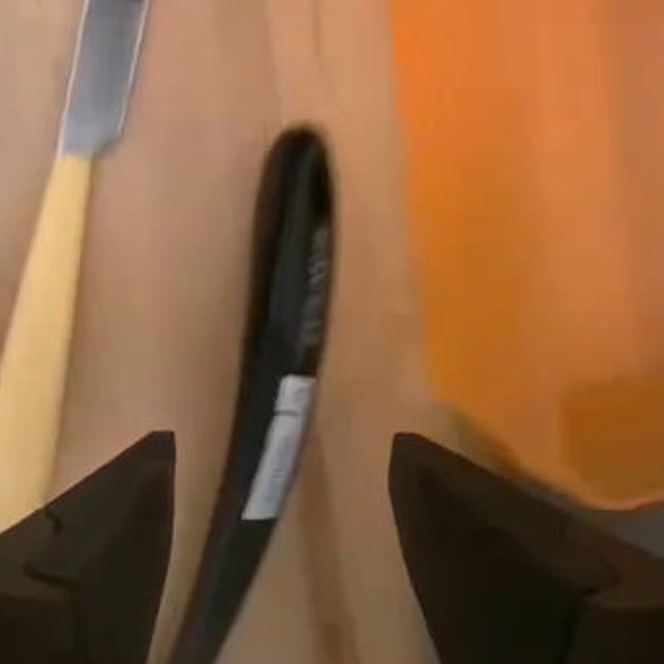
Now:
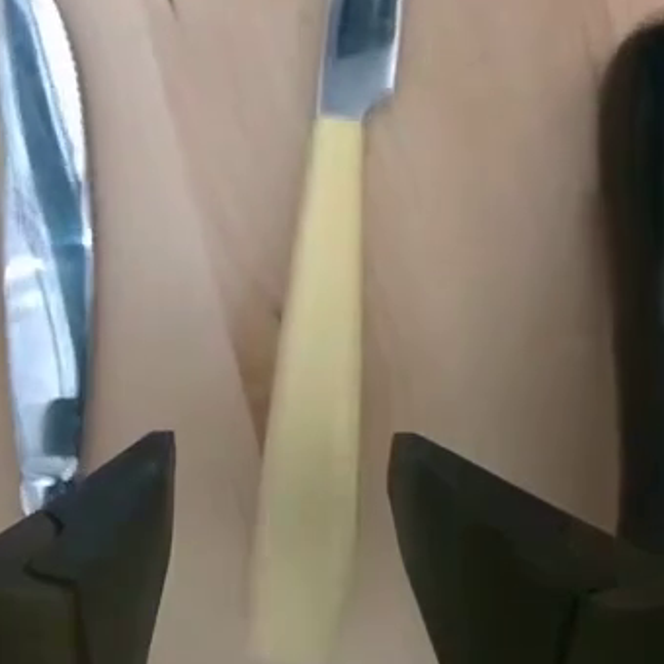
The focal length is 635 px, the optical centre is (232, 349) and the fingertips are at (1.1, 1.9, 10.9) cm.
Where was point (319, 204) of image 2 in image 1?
[51, 216]
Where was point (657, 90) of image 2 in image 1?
[286, 176]
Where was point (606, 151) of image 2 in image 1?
[258, 208]
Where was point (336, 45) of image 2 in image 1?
[81, 101]
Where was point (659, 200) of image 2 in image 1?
[273, 251]
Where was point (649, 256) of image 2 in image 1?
[262, 289]
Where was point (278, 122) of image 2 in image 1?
[28, 146]
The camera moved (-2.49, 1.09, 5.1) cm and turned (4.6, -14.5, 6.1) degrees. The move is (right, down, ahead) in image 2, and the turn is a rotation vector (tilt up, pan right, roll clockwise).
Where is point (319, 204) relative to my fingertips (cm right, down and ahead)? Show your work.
Same point in image 1: (51, 216)
Lens distortion: small
Corrected for the turn = (51, 216) rotated by (-4.6, 14.5, -6.1) degrees = (208, 283)
Disparity in x = 208 - 319 = -111 px
Pixels from centre = 208 - 232 = -24 px
Depth = (focal length * move right - pixels from centre * move ahead) / disparity = (635 * (-2.49) - (-24) * 5.1) / (-111) = (-1581.15 - (-122.4)) / (-111) = -1458.75 / (-111) = 13.1 cm
Right of the camera = (x - centre x) * depth / focal length = (319 - 232) * 13.1 / 635 = 1.8 cm
Down from the camera = (y - centre y) * depth / focal length = (204 - 349) * 13.1 / 635 = -3.0 cm
From the fingertips = (right, down, depth) - fingertips = (1.8, -3.0, 13.1) - (1.1, 1.9, 10.9) = (0.7, -4.9, 2.2) cm
Between the fingers? no
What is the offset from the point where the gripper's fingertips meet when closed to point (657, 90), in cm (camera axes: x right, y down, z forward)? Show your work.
Same point in image 1: (286, 176)
Lens distortion: small
Corrected for the turn = (286, 176) rotated by (-4.6, 14.5, -6.1) degrees = (435, 209)
Disparity in x = 435 - 657 = -222 px
Pixels from centre = 435 - 232 = 203 px
Depth = (focal length * move right - pixels from centre * move ahead) / disparity = (635 * (-2.49) - 203 * 5.1) / (-222) = (-1581.15 - 1035.3) / (-222) = -2616.45 / (-222) = 11.8 cm
Right of the camera = (x - centre x) * depth / focal length = (657 - 232) * 11.8 / 635 = 7.9 cm
Down from the camera = (y - centre y) * depth / focal length = (90 - 349) * 11.8 / 635 = -4.8 cm
From the fingertips = (right, down, depth) - fingertips = (7.9, -4.8, 11.8) - (1.1, 1.9, 10.9) = (6.8, -6.7, 0.9) cm
Between the fingers? no
